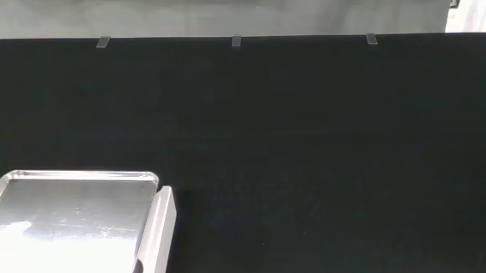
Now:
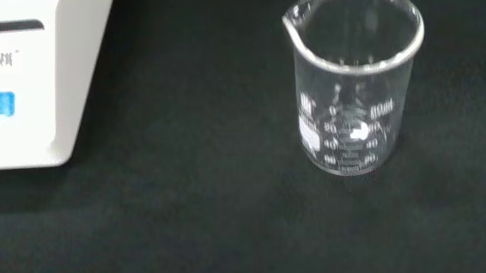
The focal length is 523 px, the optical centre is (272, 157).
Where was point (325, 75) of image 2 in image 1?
out of view
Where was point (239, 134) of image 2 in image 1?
out of view
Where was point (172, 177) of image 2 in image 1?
out of view
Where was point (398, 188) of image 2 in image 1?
out of view
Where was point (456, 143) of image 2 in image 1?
out of view
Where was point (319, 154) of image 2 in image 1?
out of view
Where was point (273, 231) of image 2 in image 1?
out of view
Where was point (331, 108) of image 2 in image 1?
out of view
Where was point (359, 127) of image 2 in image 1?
out of view
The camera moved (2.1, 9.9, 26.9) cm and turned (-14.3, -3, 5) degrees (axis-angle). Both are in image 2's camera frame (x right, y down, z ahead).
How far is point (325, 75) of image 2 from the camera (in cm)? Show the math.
In image 1: out of view, so can't triangulate
Estimated depth ≈ 20.5 cm
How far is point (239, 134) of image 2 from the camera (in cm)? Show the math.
In image 1: out of view, so can't triangulate
Estimated depth ≈ 28.2 cm
